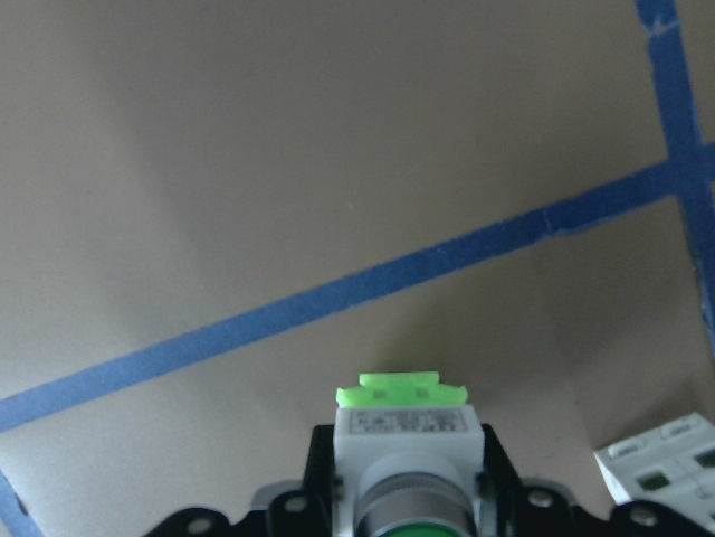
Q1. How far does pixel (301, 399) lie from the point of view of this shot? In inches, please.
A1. 6.5 in

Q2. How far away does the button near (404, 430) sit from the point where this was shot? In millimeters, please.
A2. 128 mm

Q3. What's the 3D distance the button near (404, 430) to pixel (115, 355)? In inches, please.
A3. 3.7 in

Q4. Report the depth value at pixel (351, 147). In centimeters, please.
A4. 14.5 cm

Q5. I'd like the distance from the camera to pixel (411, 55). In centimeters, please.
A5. 13.9 cm

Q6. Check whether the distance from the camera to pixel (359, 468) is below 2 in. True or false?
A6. False

